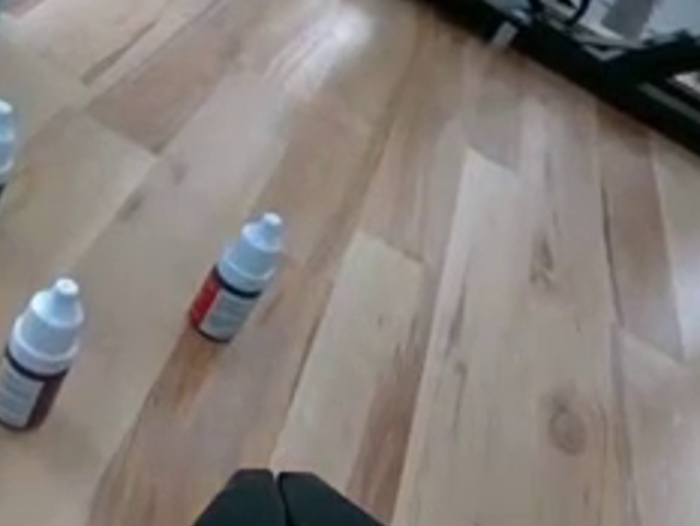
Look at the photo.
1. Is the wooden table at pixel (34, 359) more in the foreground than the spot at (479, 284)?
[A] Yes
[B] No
A
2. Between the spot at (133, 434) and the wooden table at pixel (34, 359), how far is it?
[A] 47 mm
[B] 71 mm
A
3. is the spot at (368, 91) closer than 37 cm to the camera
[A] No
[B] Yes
A
